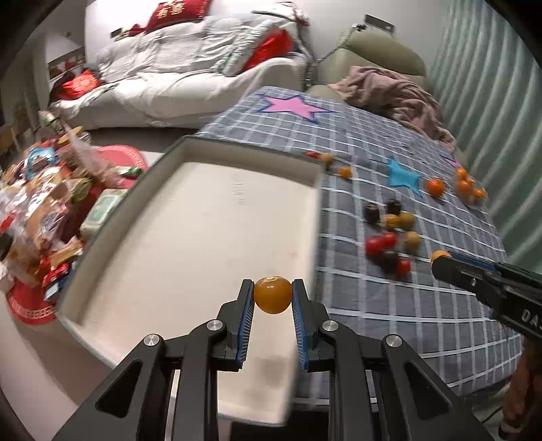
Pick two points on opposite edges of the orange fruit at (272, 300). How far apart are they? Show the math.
True size ≈ 2.2 cm
Edges: (271, 276), (274, 314)
Size in the image = sqrt((274 - 271)^2 + (314 - 276)^2) = 38 px
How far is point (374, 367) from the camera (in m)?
0.062
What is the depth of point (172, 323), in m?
0.151
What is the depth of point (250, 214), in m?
0.234
